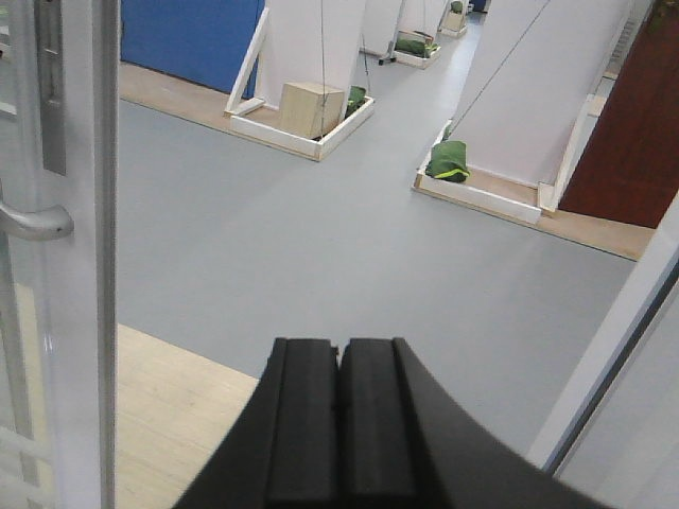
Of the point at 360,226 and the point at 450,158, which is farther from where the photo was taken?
the point at 450,158

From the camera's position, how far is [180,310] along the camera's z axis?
5.029ft

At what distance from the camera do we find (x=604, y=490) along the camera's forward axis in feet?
1.40

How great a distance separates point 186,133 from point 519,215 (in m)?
1.71

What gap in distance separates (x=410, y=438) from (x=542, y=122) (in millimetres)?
2964

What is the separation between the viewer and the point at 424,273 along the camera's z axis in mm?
1967

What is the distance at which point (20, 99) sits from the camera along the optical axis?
0.43 metres

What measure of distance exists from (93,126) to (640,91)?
259.7 cm

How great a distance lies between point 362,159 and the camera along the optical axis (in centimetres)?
282.9

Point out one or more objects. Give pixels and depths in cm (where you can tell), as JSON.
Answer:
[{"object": "blue wall", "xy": [192, 32]}, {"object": "cardboard box", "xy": [313, 106], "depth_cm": 267.6}, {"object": "handle", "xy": [32, 220], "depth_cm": 47.8}]

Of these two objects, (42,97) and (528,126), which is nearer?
(42,97)

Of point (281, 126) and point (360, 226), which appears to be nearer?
point (360, 226)

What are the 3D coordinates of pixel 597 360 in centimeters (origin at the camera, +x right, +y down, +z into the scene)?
(21.5, 10.1, 43.0)

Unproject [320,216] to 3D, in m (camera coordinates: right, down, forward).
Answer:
(-0.057, -0.084, 2.185)

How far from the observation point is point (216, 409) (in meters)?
1.24

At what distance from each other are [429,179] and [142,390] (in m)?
1.74

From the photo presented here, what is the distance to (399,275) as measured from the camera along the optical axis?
75.58 inches

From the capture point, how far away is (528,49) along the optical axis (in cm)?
263.4
